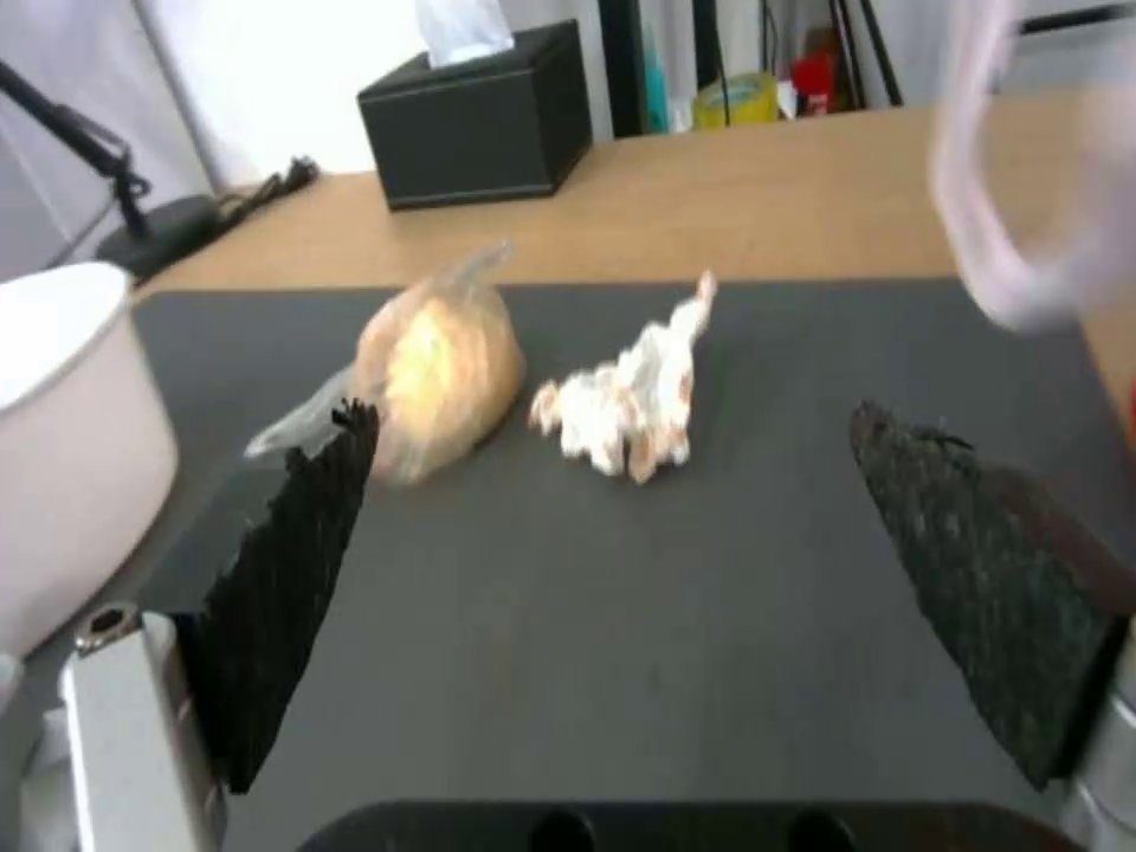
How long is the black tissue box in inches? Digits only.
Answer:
9.0
